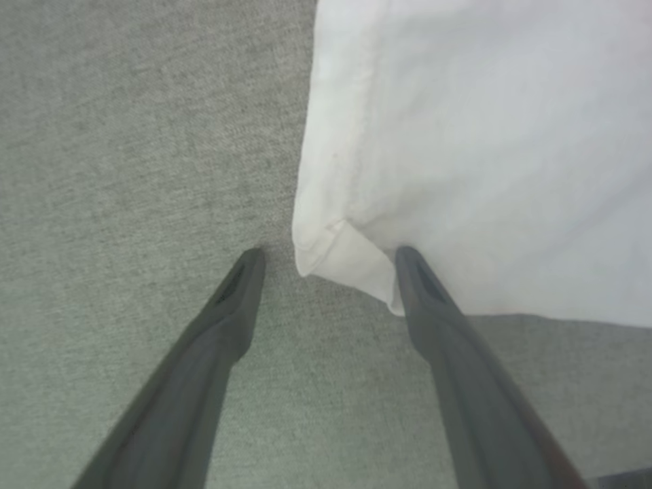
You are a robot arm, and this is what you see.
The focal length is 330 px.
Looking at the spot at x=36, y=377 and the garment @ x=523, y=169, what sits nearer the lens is the garment @ x=523, y=169.
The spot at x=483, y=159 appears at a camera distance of 4 inches.
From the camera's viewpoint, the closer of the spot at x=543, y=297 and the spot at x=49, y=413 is the spot at x=543, y=297.
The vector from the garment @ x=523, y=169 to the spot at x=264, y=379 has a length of 4 inches.
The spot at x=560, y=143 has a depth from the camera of 4 inches.
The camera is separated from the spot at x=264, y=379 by 5 inches.
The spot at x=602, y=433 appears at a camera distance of 4 inches.
